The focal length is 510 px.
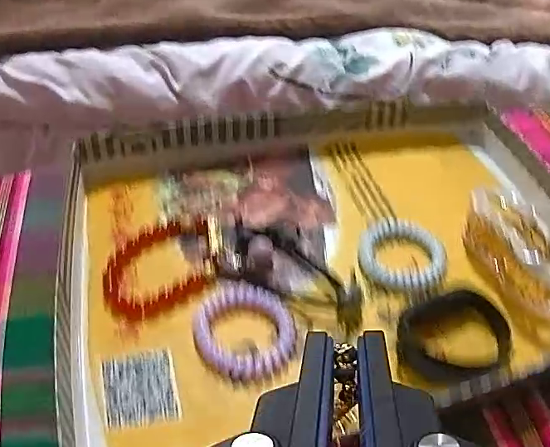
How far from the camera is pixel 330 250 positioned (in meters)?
0.311

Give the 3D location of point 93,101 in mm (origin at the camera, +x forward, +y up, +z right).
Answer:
(581, 145, -224)

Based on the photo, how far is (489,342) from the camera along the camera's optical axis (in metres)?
0.265

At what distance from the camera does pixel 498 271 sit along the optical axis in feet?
0.955

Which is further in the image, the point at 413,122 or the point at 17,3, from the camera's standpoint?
the point at 17,3

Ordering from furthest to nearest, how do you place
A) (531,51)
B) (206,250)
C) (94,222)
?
(531,51) → (94,222) → (206,250)

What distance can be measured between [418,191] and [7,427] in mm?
305

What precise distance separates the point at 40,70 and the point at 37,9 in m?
0.170

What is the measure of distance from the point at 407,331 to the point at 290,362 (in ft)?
0.204

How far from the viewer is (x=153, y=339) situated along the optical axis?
0.264 metres

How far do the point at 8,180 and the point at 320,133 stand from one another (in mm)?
244

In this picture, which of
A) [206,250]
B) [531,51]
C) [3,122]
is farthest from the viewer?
[531,51]

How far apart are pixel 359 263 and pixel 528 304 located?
0.348ft

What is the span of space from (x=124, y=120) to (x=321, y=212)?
14.33 inches

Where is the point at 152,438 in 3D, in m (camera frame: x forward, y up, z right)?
(0.225, -0.102, -0.061)

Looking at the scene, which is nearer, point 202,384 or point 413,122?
point 202,384

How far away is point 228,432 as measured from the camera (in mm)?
228

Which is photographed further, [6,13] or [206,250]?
[6,13]

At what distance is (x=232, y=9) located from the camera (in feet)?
2.318

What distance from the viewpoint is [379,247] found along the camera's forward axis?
1.027 feet

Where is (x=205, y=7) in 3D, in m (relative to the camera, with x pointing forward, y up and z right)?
(0.698, 0.314, -0.110)

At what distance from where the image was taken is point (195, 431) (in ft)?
0.747

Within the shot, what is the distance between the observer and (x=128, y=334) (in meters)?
0.265
